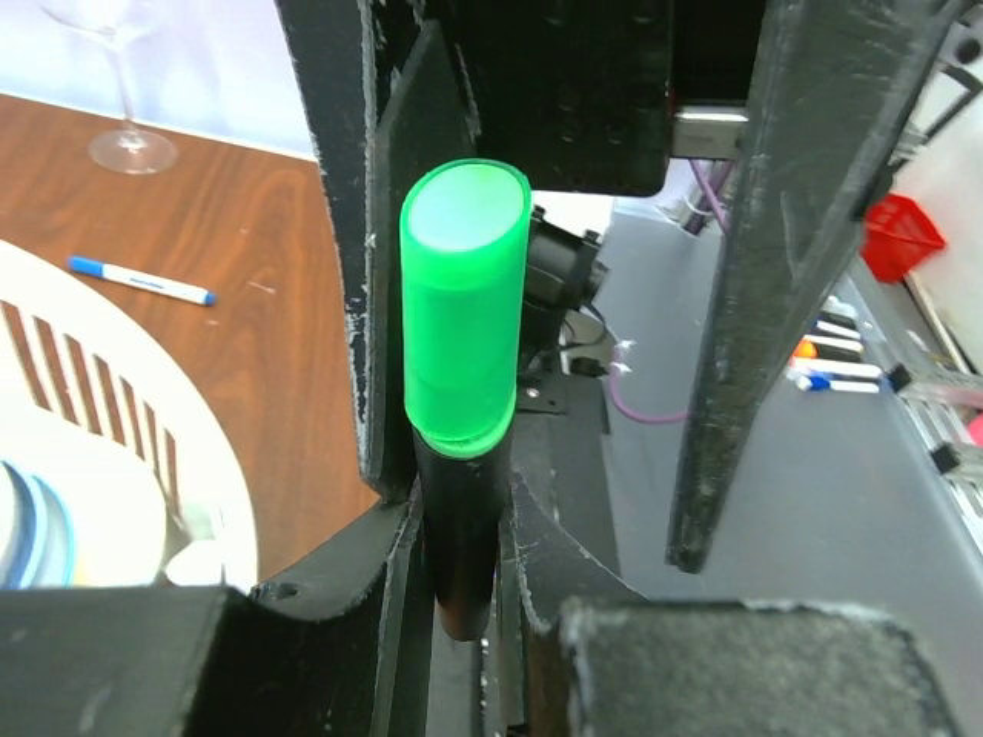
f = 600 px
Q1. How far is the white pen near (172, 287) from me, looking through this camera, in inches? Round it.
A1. Approximately 21 in

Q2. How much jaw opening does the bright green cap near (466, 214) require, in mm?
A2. Approximately 15 mm

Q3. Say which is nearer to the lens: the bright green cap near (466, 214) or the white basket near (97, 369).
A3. The bright green cap

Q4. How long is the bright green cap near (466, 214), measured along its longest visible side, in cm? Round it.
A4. Approximately 4 cm

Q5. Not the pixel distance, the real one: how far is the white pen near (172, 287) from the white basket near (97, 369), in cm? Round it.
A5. Approximately 21 cm

